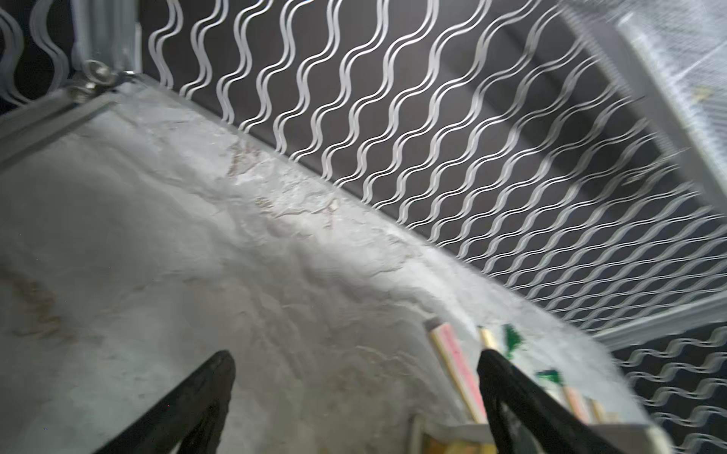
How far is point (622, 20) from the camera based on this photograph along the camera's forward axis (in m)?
0.17

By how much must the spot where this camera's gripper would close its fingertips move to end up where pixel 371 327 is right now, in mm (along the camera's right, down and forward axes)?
(15, 68, 191)

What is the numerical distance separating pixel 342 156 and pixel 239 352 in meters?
0.27

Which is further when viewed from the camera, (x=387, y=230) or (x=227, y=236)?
(x=387, y=230)

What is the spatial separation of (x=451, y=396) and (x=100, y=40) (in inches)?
16.90

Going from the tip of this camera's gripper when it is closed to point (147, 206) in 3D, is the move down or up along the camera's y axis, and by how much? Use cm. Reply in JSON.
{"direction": "up", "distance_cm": 5.8}

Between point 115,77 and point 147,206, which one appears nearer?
point 147,206

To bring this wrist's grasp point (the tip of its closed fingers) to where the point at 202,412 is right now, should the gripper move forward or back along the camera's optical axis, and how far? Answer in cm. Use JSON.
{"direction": "back", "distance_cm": 2.3}

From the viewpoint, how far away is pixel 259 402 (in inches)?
7.48

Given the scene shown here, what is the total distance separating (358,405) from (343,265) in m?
0.14

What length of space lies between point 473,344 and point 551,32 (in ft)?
1.26

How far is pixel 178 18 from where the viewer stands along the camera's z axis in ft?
0.93

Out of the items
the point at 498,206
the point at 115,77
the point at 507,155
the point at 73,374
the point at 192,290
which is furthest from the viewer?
the point at 498,206

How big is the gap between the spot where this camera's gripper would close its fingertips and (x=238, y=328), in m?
0.15

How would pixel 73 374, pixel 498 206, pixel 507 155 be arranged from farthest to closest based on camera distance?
pixel 498 206
pixel 507 155
pixel 73 374

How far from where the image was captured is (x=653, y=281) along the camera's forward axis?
1.751ft

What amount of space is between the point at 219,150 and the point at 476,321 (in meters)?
0.44

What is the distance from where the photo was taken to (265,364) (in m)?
0.21

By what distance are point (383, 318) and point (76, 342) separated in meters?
0.25

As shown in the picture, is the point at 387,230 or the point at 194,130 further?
the point at 387,230

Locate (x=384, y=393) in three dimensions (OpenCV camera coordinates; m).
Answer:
(0.026, 0.165, 0.251)

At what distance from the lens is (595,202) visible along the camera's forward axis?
419 millimetres

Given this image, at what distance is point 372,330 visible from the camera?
28.5 centimetres

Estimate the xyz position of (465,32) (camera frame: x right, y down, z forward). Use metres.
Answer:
(0.120, -0.192, 0.283)

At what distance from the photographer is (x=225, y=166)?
11.61 inches

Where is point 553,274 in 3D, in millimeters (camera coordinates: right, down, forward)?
(410, 115, 532)

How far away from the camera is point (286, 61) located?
1.012ft
